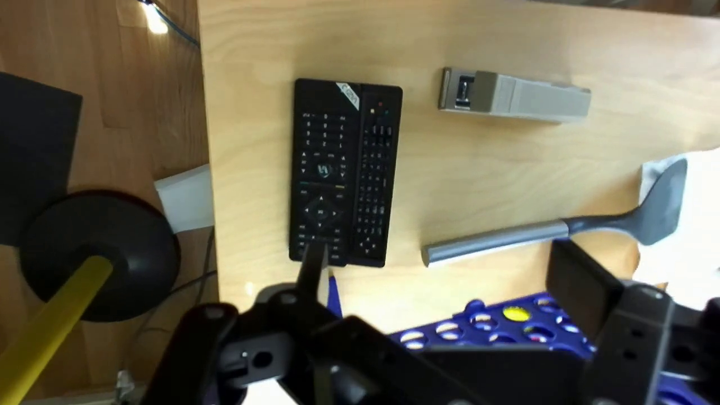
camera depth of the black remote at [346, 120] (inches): 13.3
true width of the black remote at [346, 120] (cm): 8.6
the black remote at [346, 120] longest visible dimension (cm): 15.5
